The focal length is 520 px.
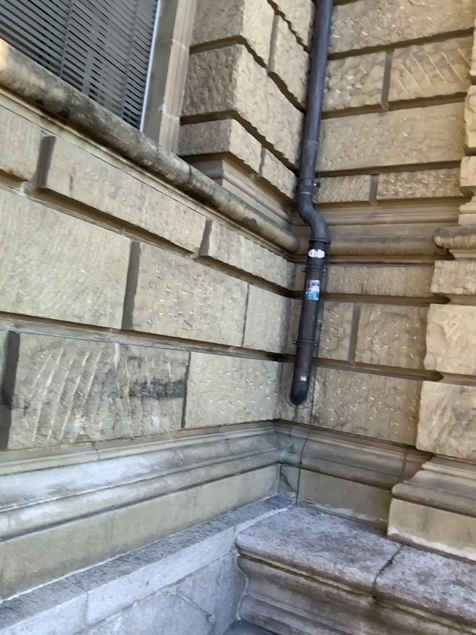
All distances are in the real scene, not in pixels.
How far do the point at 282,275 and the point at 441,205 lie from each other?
1252 mm

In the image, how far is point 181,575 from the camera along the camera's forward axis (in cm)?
257

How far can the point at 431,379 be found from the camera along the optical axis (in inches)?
137

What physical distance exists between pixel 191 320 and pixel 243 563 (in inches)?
58.1

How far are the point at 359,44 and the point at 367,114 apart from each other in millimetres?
623

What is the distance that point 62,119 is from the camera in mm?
2160

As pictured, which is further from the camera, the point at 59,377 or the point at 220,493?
the point at 220,493

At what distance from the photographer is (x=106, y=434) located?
7.87 feet

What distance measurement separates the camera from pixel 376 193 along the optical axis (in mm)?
4035

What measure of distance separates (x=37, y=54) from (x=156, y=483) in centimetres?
235

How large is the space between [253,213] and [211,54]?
112 cm

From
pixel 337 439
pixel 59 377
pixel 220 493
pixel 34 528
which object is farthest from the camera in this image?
pixel 337 439

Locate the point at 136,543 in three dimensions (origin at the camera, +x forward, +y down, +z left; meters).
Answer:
(2.49, 1.10, 0.48)

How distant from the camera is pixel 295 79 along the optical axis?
4.06 m

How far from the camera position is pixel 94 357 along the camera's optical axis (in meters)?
2.31

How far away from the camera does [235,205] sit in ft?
11.0

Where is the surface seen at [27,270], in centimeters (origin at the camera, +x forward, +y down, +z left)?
(199, -15, 80)

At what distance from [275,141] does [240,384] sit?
1.82 m

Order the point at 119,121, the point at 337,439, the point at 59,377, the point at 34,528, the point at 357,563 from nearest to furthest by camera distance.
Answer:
1. the point at 34,528
2. the point at 59,377
3. the point at 119,121
4. the point at 357,563
5. the point at 337,439

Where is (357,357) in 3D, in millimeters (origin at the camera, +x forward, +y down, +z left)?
(3875, 344, -886)

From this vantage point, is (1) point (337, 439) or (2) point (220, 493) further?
(1) point (337, 439)

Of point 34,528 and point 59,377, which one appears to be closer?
point 34,528

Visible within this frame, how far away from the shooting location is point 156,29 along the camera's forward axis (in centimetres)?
358
